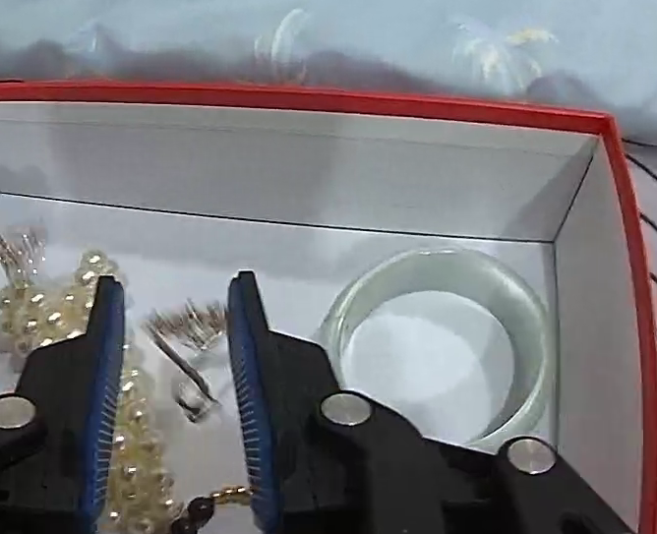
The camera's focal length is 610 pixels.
Question: I need to know if the surface at <628, 94> is closer than 40cm to the camera. Reply YES or NO.
Answer: YES.

Question: The surface at <0, 221> from the surface at <597, 170>, distance? Tell me briefly.
Answer: 22.0cm or so.

Question: Of the surface at <48, 384> and the surface at <144, 532>, which sits deeper in the scene? Tell me briefly.
Answer: It would be the surface at <144, 532>.

Question: From this vantage point, how far off is the surface at <597, 170>? Tell me briefly.
Answer: It's roughly 16.6cm from the lens.

Question: How much farther away does the surface at <0, 221> sit than the surface at <511, 396>? Tell me briefly.
Answer: by 4.2cm

Question: Can you tell how far the surface at <483, 132> is from the camera? Tell me briefly.
Answer: 16.9cm.

